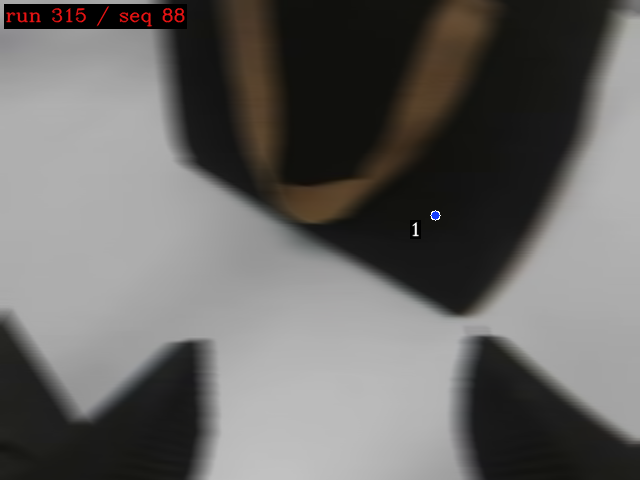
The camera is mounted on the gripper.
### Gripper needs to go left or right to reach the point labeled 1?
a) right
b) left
a)

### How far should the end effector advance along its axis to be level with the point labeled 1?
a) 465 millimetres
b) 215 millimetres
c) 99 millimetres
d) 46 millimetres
b)

